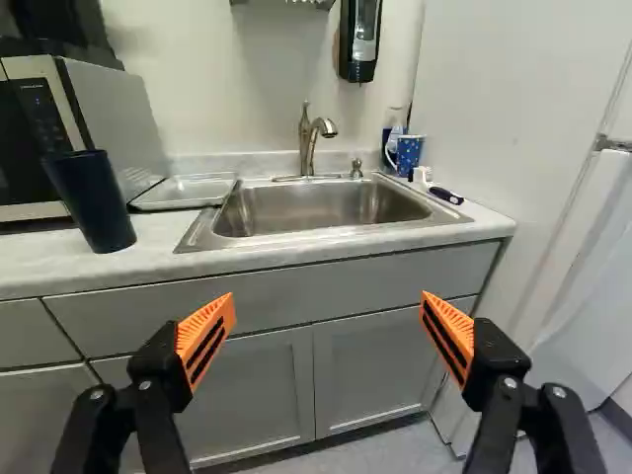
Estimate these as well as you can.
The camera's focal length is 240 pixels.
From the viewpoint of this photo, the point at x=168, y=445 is 8 centimeters away.
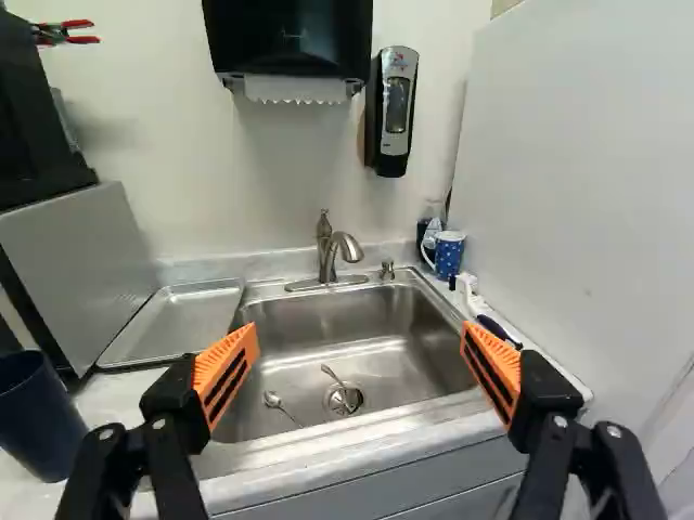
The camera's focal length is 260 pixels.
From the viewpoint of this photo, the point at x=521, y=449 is 12 centimeters away.
